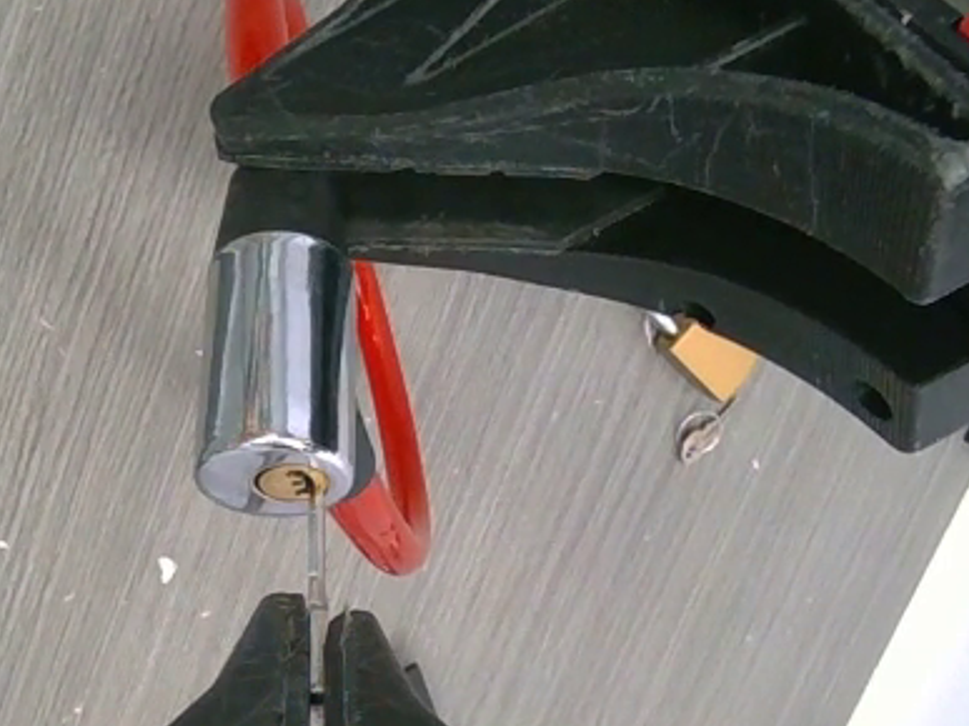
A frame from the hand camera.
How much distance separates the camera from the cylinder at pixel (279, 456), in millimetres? Approx. 160 mm.
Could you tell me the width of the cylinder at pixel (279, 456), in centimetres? Approx. 2.3 cm.
